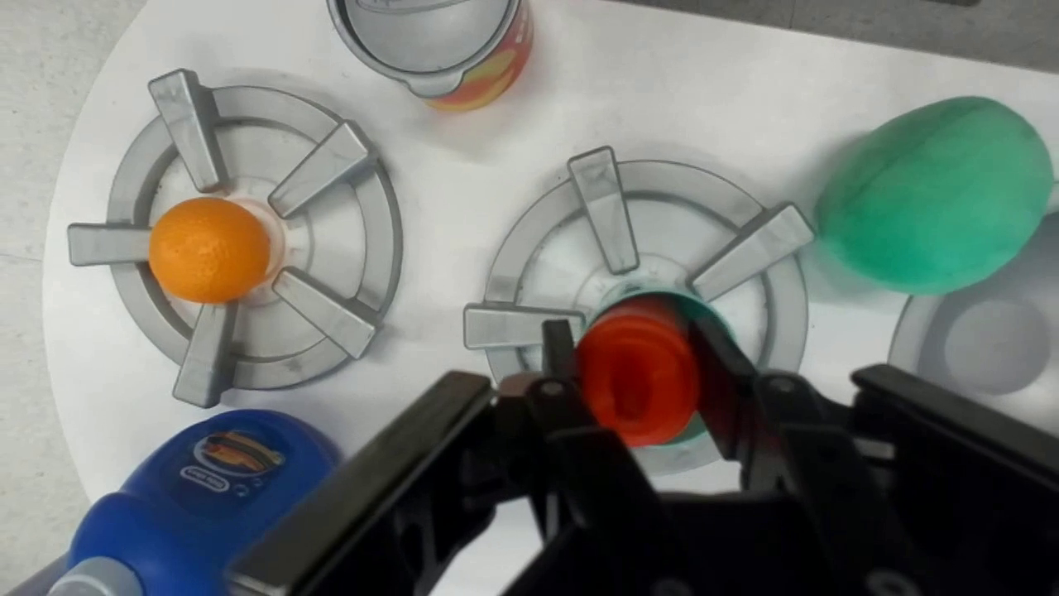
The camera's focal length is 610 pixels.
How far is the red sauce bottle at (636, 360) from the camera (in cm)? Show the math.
Physical size ≈ 3.7 cm
Edge pixels: (629, 311), (650, 444)
Size in pixels = √((650 - 629)² + (444 - 311)²) = 135 px
Distance = focal length · physical size / size in pixels = 610 · 3.7 / 135 = 16.7 cm
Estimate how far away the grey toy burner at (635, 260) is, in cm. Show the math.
Physical size ≈ 11.9 cm
Edge pixels: (493, 265), (794, 255)
Size in pixels = √((794 - 493)² + (265 - 255)²) = 301 px
Distance = focal length · physical size / size in pixels = 610 · 11.9 / 301 = 24.1 cm
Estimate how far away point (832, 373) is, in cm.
26.1
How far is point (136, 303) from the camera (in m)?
0.28
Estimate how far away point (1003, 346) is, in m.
0.29
